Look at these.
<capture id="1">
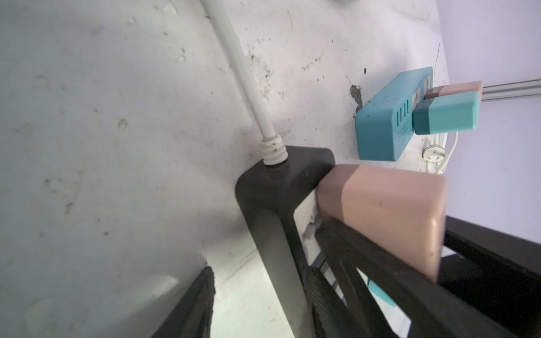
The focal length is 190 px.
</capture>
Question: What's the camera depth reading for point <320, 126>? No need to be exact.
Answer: 15 cm

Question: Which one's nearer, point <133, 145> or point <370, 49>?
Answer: point <133, 145>

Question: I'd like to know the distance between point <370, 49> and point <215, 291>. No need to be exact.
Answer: 23 cm

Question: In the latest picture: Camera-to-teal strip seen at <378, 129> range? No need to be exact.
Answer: 18 cm

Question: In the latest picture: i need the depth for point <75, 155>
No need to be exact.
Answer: 6 cm

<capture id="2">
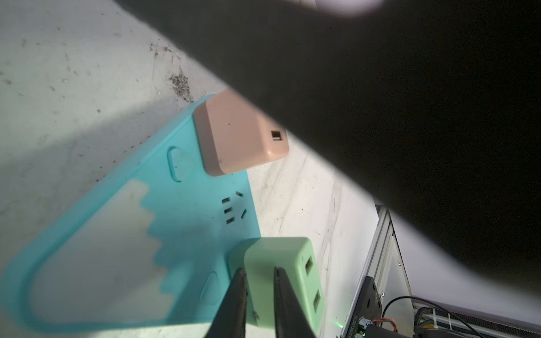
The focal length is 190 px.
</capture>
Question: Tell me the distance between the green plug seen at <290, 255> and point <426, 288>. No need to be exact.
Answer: 69 cm

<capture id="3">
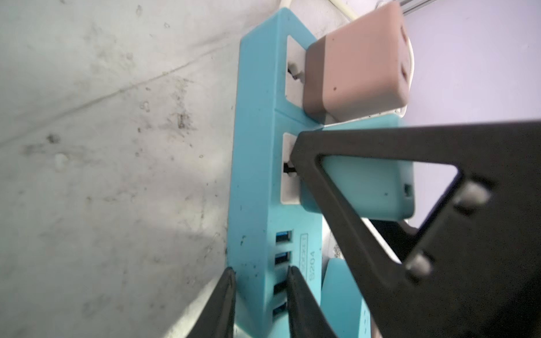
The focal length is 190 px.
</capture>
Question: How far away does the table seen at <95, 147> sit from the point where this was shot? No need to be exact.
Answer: 7 cm

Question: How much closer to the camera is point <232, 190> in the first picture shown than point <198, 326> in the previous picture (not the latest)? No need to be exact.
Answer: 3 cm

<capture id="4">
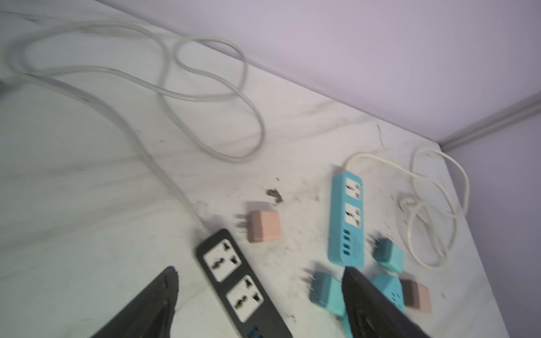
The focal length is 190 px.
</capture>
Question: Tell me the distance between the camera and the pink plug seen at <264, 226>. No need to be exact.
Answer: 28 cm

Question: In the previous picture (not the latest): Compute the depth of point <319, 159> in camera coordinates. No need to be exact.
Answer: 9 cm

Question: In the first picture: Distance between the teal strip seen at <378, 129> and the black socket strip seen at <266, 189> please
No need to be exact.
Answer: 14 cm

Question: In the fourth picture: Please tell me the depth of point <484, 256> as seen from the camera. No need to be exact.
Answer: 54 cm

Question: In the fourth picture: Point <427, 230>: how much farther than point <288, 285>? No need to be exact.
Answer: 18 cm

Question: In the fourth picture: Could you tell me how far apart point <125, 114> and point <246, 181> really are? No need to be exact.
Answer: 21 cm

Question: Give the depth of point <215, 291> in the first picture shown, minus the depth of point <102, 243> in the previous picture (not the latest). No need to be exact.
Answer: 3 cm

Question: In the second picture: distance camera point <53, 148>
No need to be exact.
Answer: 9 cm

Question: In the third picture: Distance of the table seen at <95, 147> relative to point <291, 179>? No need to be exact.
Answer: 8 cm

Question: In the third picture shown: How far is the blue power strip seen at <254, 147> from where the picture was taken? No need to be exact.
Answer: 10 cm

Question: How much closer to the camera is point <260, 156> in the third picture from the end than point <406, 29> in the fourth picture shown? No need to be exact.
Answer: 30 cm

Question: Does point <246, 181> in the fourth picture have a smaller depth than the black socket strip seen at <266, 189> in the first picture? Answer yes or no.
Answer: no

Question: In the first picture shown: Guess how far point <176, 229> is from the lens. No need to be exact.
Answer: 8 cm

